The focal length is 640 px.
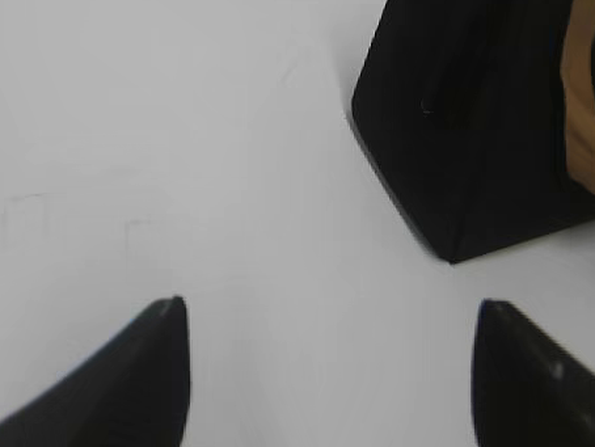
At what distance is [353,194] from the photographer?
46.3 centimetres

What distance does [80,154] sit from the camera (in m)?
0.48

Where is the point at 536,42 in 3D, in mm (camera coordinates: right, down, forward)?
(112, -85, 293)

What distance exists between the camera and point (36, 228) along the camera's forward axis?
0.44 metres

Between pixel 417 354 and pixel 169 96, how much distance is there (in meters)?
0.29

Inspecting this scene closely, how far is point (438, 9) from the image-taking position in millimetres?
340

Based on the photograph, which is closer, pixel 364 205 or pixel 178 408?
pixel 178 408

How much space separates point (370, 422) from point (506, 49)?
8.31 inches

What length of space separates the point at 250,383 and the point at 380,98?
7.96 inches

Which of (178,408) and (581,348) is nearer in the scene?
(178,408)

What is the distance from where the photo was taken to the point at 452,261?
0.42m

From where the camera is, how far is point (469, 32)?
311 millimetres

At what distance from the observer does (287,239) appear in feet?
1.44

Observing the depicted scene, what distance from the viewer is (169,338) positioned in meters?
0.11

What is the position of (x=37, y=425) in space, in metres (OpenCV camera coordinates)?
(-0.031, 0.024, 0.081)

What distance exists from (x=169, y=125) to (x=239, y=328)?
0.615 ft

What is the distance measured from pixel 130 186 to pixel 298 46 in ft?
0.68

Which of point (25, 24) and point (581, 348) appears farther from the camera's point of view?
point (25, 24)

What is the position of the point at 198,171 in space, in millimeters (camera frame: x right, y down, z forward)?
(-73, -39, 477)

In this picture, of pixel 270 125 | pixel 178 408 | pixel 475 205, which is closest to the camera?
pixel 178 408

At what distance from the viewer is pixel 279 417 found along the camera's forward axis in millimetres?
366

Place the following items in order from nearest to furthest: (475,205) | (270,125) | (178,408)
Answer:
(178,408), (475,205), (270,125)

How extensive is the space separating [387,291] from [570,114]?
0.16m
